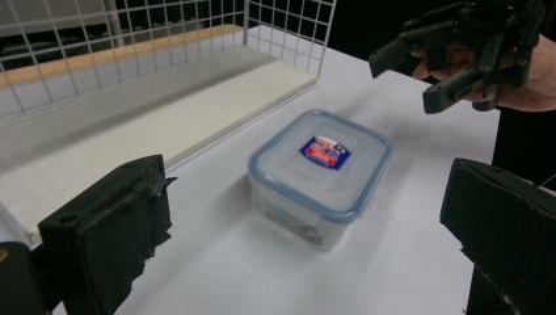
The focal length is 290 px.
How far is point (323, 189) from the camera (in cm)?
20.7
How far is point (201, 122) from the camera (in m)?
0.312
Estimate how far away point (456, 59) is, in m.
0.289
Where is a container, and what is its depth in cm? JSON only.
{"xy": [320, 173], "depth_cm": 21.8}
